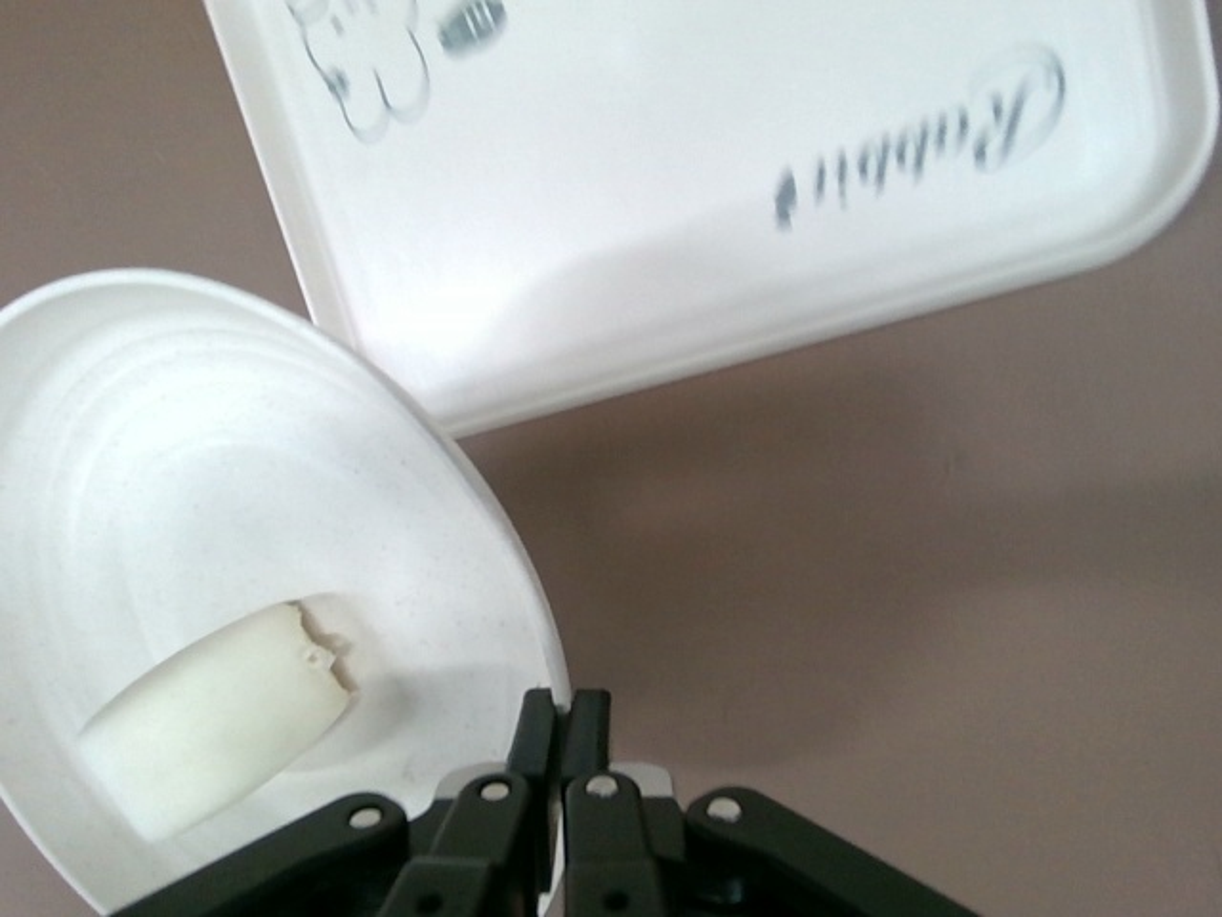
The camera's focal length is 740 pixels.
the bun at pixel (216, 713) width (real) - 3.7 cm
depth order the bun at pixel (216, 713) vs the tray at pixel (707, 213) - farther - the tray
